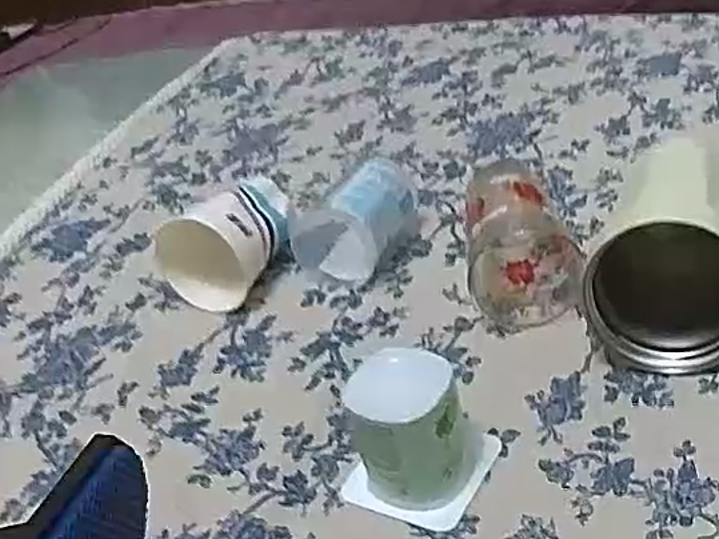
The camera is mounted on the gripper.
Question: Which side of the image should the white paper cup at (x=211, y=254) move toward to become horizontally centred?
a: left
b: right
Answer: b: right

Question: Would the white paper cup at (x=211, y=254) be narrow enough for fingers opened to 4 centimetres?
a: Yes
b: No
Answer: b: No

